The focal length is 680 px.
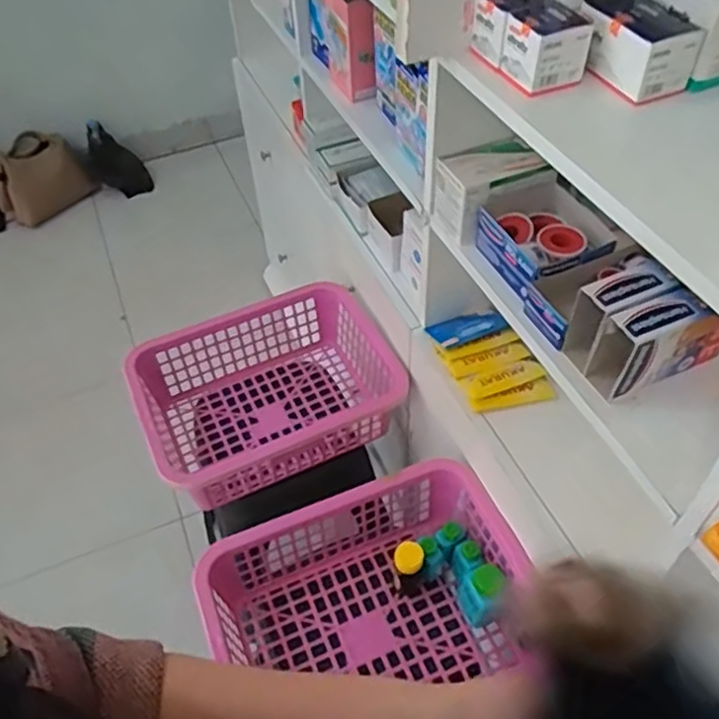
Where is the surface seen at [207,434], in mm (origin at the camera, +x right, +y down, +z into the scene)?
(-278, 137, 1252)

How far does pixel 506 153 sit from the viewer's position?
2.685 feet

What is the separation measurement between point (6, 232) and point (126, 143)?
1.829ft

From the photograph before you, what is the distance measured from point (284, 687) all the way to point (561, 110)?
1.842 ft

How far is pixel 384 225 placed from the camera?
110.6cm

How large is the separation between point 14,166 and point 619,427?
8.112 ft

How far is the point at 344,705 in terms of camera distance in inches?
14.37

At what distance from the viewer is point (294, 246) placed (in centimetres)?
188.4

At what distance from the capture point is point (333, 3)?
3.464ft

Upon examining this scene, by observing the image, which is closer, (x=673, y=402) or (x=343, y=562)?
(x=673, y=402)

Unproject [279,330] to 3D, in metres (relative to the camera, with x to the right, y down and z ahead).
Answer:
(-0.152, -0.055, 1.286)

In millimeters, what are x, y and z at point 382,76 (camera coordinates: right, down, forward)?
(34, -417, 1004)

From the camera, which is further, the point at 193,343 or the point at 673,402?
the point at 193,343

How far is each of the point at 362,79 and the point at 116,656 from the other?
92.7 centimetres

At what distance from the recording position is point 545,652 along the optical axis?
33.4 centimetres

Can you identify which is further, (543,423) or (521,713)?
(543,423)

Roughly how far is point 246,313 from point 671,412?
0.776m

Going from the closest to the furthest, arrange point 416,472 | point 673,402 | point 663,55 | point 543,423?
point 663,55
point 673,402
point 543,423
point 416,472

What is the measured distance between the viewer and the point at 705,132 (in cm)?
65.7

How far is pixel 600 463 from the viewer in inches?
32.67

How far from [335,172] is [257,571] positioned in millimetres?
701

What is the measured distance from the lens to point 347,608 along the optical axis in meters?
1.004

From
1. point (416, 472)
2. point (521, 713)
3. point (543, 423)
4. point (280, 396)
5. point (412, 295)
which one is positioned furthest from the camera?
point (280, 396)
